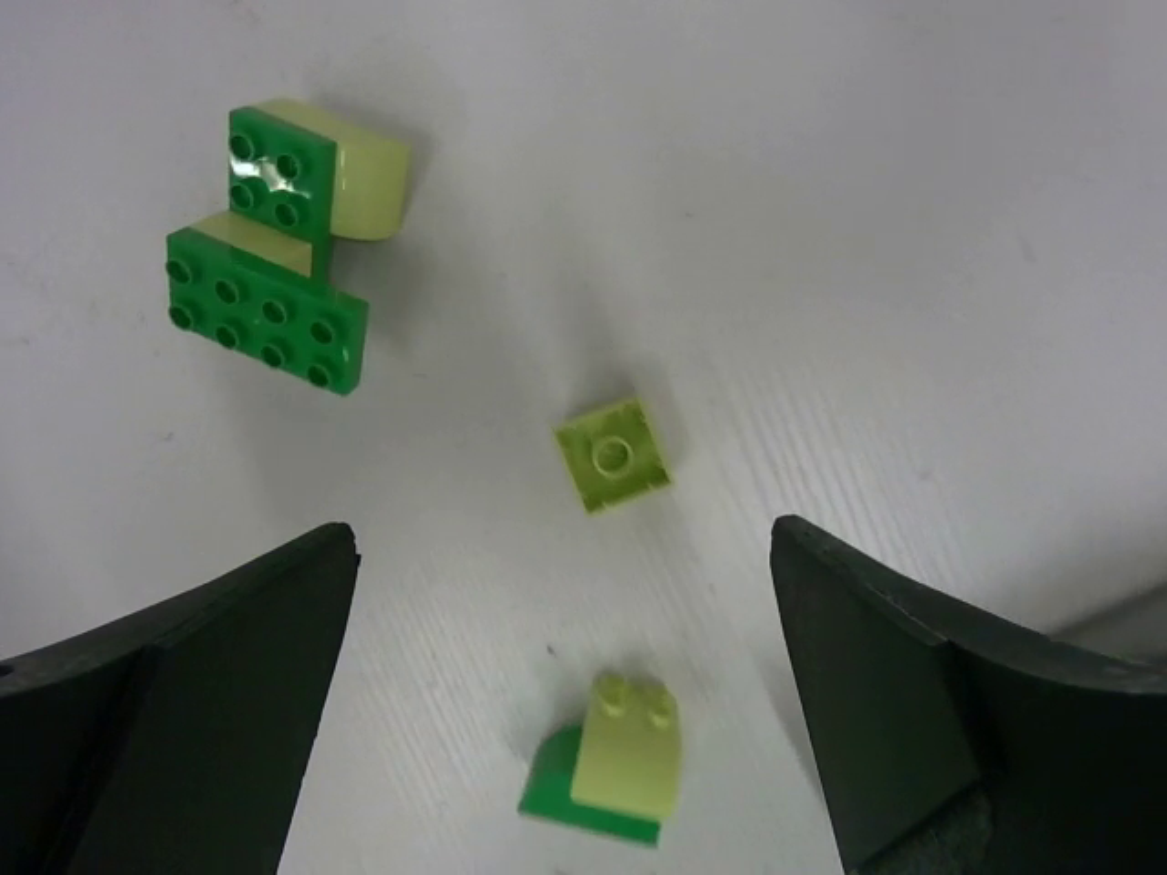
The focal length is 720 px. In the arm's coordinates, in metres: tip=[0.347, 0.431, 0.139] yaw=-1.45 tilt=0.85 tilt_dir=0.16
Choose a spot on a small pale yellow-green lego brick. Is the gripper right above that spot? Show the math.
Small pale yellow-green lego brick: pixel (629, 746)
Spot straight below the gripper: (583, 495)
Gap right in the image ≈ 0.015 m
Gap up in the image ≈ -0.078 m
Image right, in the arm's axes = (cos(yaw), sin(yaw)) = (cos(-1.45), sin(-1.45)) = (0.121, -0.993)
Image up, in the arm's axes = (-sin(yaw), cos(yaw)) = (0.993, 0.121)
Move = gap right × image right + gap up × image up = 0.015 × (0.121, -0.993) + (-0.078) × (0.993, 0.121) = (-0.076, -0.024) m
New position = tip + move = (0.347, 0.431) + (-0.076, -0.024) = (0.271, 0.407) m
Length of the move = √((-0.076)² + (-0.024)²) = 0.080 m
Lined up (within 0.02 m)? 0.080 ≥ 0.02, so no
